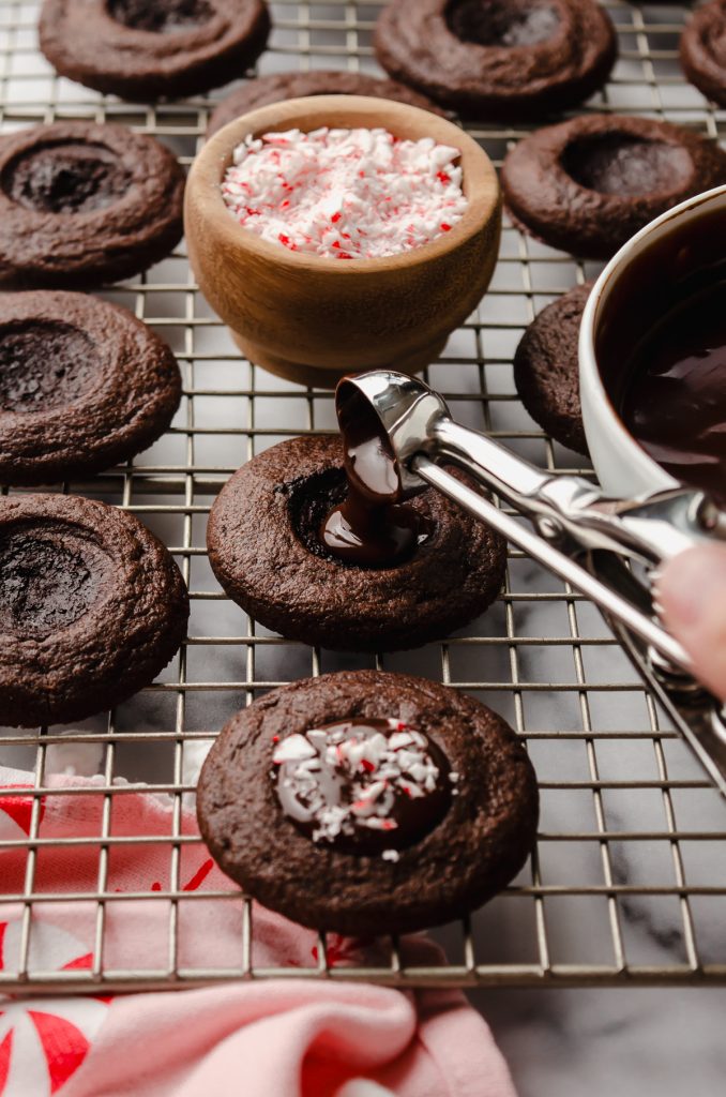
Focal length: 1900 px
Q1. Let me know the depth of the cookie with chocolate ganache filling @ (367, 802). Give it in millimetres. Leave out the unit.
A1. 374

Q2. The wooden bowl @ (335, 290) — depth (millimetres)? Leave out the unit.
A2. 428

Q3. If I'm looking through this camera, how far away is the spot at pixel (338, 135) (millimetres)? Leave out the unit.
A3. 464

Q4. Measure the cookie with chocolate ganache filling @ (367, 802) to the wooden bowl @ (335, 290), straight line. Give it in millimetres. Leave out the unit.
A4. 121

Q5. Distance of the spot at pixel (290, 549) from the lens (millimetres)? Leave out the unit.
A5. 419

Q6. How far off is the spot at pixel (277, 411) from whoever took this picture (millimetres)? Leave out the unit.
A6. 491

